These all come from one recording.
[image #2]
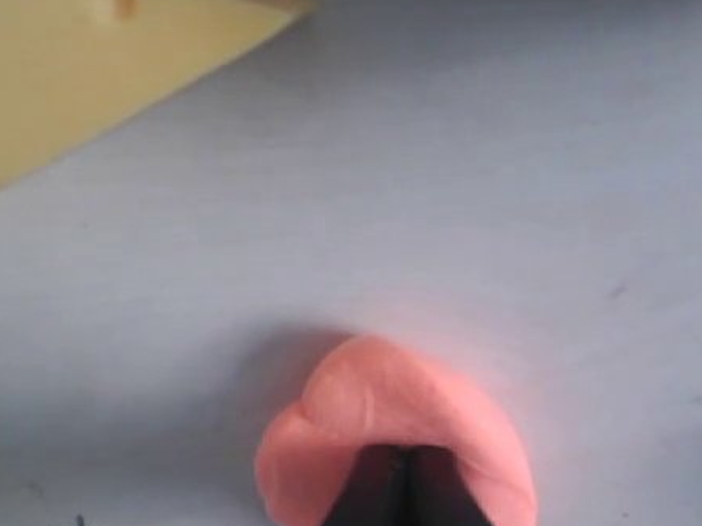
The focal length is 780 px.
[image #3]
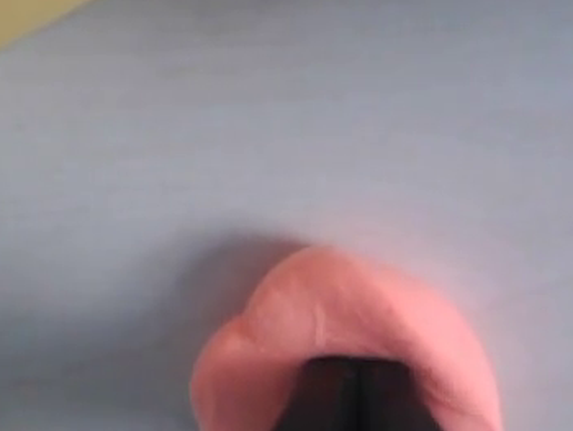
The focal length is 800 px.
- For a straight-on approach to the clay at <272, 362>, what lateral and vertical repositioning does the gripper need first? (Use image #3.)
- 1.3 centimetres left / 0.9 centimetres up
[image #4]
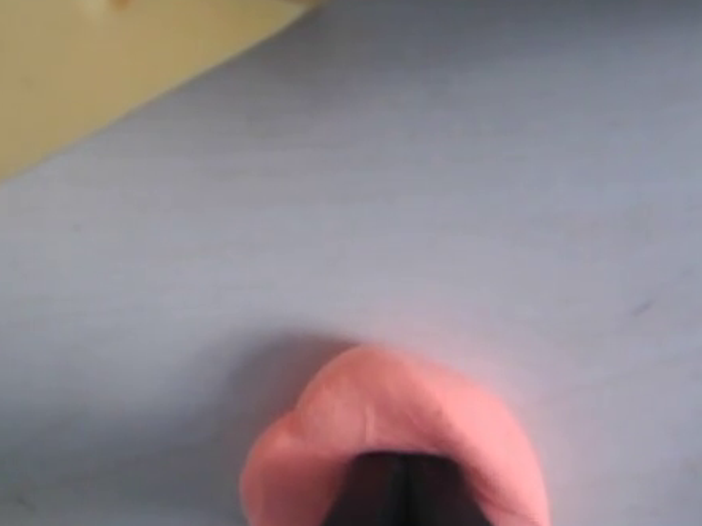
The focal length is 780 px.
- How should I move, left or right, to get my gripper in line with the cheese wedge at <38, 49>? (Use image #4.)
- left
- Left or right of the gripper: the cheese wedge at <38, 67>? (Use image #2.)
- left
